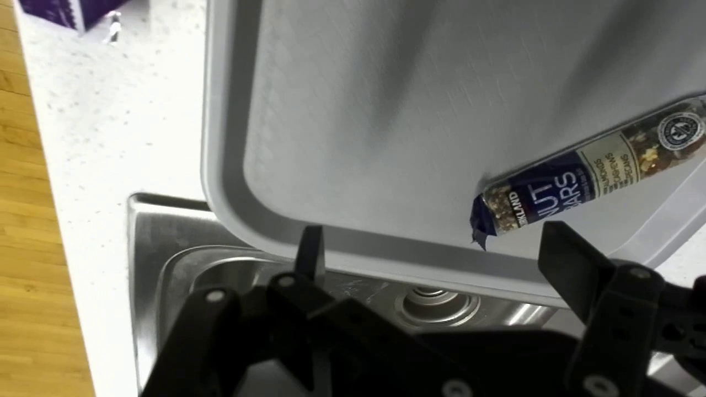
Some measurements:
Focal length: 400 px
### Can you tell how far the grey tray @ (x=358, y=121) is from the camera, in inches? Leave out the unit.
8.5

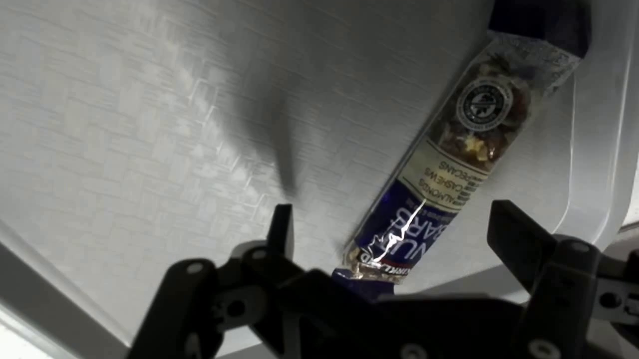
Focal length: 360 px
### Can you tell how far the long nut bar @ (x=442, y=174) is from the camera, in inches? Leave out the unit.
6.0

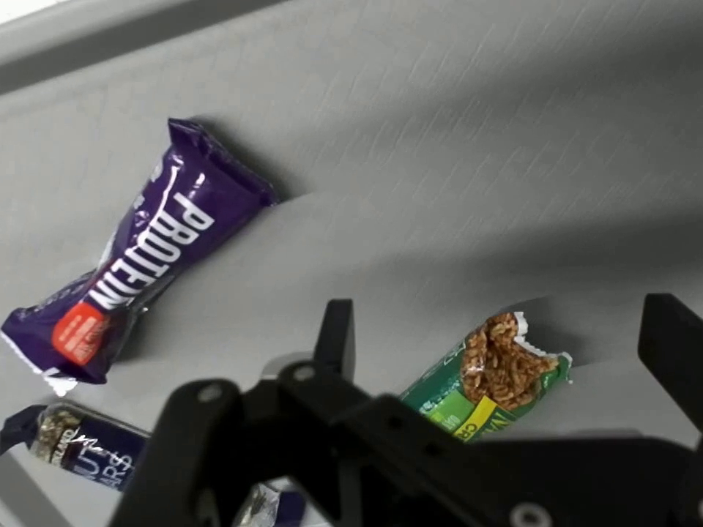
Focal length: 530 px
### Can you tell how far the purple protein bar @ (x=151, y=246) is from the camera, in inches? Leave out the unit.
8.4

